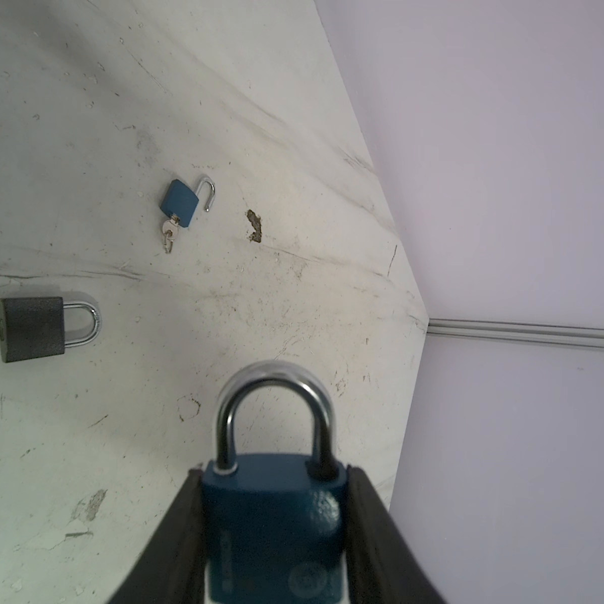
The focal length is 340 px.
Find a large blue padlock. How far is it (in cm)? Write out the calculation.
Position in the image: (274, 498)
Edge pixels: (202, 482), (347, 482)
Size in the image = 347 - 202 = 145 px
Physical size ~ 3.6 cm
Distance from the camera = focal length * physical size / size in the image = 340 * 3.6 / 145 = 8.4 cm
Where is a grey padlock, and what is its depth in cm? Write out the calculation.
Position in the image: (29, 317)
Edge pixels: (47, 297), (51, 355)
Size in the image = sqrt((51 - 47)**2 + (355 - 297)**2) = 58 px
Physical size ~ 3.1 cm
Distance from the camera = focal length * physical size / size in the image = 340 * 3.1 / 58 = 18.2 cm
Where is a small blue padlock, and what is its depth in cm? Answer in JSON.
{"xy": [180, 202], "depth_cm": 26.1}
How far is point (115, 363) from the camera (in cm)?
23.3
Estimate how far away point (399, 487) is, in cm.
72.2
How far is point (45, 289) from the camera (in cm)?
20.0
